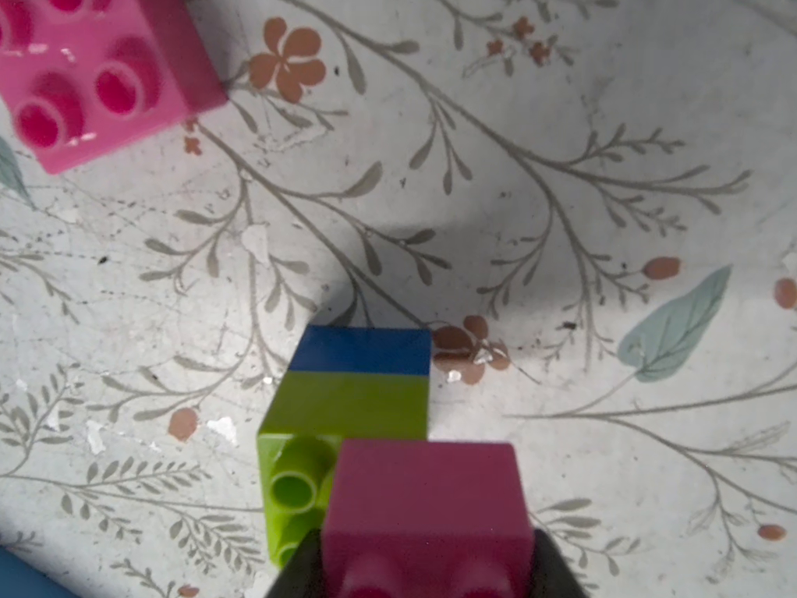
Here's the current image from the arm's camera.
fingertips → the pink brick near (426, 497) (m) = 0.019
